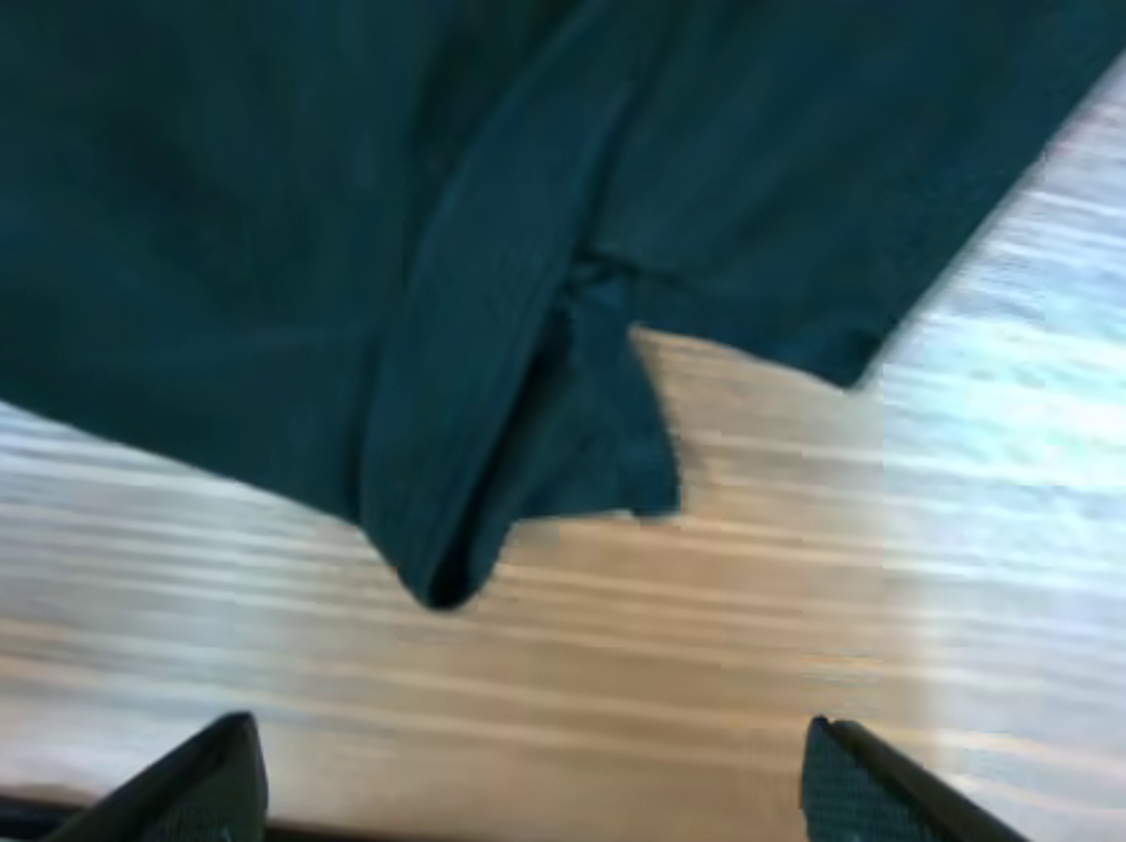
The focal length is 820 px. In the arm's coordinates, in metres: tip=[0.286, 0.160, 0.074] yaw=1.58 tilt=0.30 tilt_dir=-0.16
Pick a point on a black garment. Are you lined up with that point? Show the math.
Black garment: at (282, 231)
Going straight down, the gripper lands at: (576, 347)
Error right in the picture ≈ -0.054 m
Error up in the picture ≈ 0.021 m
Picture right, in the arm's axes = (cos(yaw), sin(yaw)) = (cos(1.58), sin(1.58)) = (-0.009, 1.000)
Picture up, in the arm's axes = (-sin(yaw), cos(yaw)) = (-1.000, -0.009)
Move = error right × picture right + error up × picture up = -0.054 × (-0.009, 1.000) + 0.021 × (-1.000, -0.009) = (-0.021, -0.054) m
New position = tip + move = (0.286, 0.160) + (-0.021, -0.054) = (0.265, 0.106) m
Distance to move = √((-0.021)² + (-0.054)²) = 0.058 m
Lined up (within 0.02 m)? 0.058 ≥ 0.02, so no
